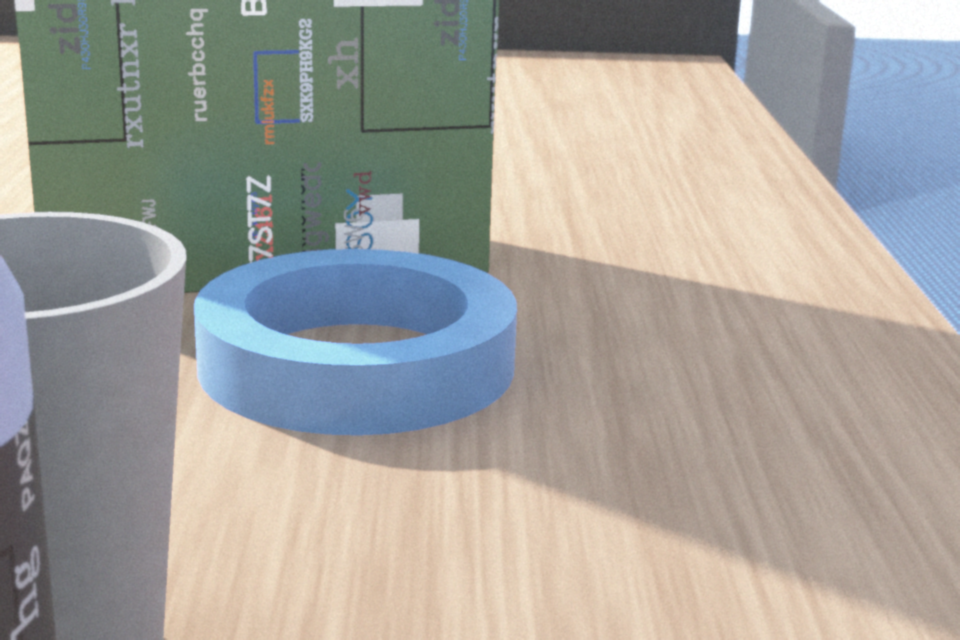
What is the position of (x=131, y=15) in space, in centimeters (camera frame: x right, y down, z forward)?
(-12.5, -10.9, 51.0)

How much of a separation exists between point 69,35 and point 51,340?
0.888 ft

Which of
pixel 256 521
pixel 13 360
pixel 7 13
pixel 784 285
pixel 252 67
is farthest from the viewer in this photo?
pixel 7 13

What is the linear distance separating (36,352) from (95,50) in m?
0.27

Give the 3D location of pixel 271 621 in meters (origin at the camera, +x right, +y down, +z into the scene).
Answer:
(-0.051, 0.074, 0.348)

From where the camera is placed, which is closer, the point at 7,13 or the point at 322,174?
the point at 322,174

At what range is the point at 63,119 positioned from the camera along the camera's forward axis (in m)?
0.52

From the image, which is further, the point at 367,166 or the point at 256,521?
the point at 367,166

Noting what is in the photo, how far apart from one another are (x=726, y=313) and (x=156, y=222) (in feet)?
0.73

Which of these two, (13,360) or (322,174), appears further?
(322,174)

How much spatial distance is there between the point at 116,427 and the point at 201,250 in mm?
273

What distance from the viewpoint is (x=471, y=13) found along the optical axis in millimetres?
543

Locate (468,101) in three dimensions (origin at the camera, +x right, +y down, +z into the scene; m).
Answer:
(-0.004, -0.085, 0.556)

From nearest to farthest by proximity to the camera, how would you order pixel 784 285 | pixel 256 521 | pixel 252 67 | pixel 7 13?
pixel 256 521, pixel 252 67, pixel 784 285, pixel 7 13

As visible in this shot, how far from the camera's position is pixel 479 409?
1.520 feet

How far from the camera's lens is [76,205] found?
0.53 metres

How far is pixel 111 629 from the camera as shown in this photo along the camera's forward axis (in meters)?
0.30

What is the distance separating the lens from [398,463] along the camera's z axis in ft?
1.40

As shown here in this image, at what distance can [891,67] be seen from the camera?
14.019 feet

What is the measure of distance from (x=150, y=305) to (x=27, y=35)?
0.859 feet

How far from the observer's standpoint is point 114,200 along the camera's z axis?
533 mm

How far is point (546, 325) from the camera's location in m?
0.54
